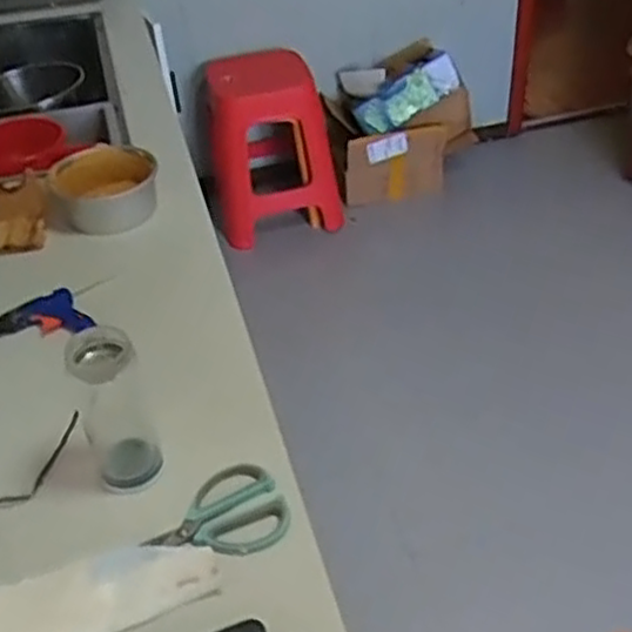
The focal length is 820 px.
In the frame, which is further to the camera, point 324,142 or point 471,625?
point 324,142

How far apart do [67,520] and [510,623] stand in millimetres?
1342

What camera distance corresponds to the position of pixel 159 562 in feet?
2.556

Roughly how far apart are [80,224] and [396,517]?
47.37 inches

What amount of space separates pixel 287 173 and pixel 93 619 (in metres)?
2.144

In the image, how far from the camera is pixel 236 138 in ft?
8.087

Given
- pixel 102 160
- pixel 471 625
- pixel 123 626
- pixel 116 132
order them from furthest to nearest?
pixel 471 625, pixel 116 132, pixel 102 160, pixel 123 626

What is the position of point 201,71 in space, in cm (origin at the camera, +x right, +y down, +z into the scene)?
(-34.7, -74.4, 250.2)

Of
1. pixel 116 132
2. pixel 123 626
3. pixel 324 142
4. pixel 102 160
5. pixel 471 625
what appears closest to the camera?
pixel 123 626

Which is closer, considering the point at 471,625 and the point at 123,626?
the point at 123,626

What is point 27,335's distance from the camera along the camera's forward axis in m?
1.086

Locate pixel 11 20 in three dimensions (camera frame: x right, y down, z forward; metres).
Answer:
(-0.716, -0.695, 1.951)

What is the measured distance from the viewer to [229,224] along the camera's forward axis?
2.584m

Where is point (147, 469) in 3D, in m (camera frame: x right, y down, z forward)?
(-0.180, 0.164, 0.891)

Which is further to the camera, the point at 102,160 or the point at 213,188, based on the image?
the point at 213,188

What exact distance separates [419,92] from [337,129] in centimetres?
28.2

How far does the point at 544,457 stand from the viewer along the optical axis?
7.889ft

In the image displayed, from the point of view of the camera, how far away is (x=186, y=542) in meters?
0.816

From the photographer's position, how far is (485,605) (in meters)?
1.931

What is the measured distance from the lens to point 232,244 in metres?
2.563

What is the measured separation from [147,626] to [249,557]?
10.9cm

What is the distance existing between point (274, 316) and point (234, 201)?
1.272ft

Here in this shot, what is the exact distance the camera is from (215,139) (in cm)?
250.1
